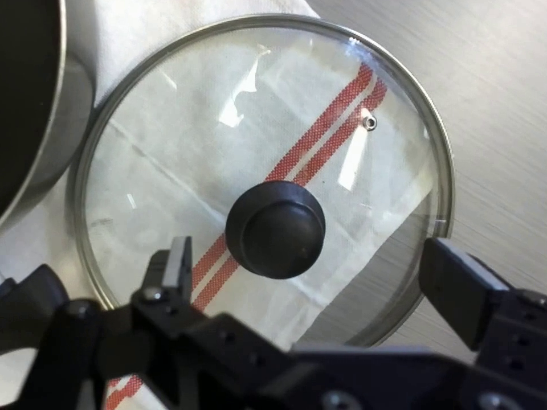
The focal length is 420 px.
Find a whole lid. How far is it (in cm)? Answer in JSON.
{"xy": [272, 100], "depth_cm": 26.4}
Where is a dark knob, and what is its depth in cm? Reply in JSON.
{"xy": [274, 225], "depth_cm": 22.2}
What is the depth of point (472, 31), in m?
0.262
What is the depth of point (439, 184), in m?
0.280
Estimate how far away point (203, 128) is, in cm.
26.7
